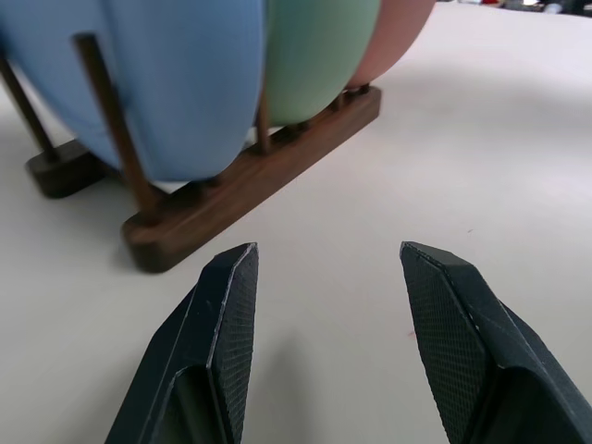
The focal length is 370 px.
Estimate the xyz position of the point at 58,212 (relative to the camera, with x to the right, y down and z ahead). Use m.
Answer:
(-0.130, -0.007, 0.199)

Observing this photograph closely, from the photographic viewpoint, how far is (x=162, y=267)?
16.4cm

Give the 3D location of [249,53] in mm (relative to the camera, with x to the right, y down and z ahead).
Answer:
(-14, -52, 111)

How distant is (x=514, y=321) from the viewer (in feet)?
0.213

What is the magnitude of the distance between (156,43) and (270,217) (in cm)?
10.4

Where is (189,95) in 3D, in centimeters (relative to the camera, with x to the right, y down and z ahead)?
(-3.5, -4.2, 11.9)

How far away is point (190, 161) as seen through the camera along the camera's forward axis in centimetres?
14.5

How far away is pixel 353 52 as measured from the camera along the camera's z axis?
16.8 cm

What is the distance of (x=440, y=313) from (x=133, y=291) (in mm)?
130

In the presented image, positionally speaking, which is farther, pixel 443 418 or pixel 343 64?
pixel 343 64

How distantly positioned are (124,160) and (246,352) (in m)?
0.095

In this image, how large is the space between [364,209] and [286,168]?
51mm

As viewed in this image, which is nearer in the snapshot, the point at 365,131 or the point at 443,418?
the point at 443,418

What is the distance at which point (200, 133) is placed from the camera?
0.132 m

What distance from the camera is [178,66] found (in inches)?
4.39

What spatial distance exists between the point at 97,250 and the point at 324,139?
0.143 m

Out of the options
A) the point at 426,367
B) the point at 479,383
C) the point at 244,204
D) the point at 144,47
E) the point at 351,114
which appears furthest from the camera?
the point at 351,114

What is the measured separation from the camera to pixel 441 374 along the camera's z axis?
0.077 m

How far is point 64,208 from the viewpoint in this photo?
20.1cm

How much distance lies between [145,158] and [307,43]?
0.086 meters

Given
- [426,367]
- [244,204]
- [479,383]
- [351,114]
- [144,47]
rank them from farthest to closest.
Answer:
1. [351,114]
2. [244,204]
3. [144,47]
4. [426,367]
5. [479,383]

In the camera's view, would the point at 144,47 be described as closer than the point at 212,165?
Yes

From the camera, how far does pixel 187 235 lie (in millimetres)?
168
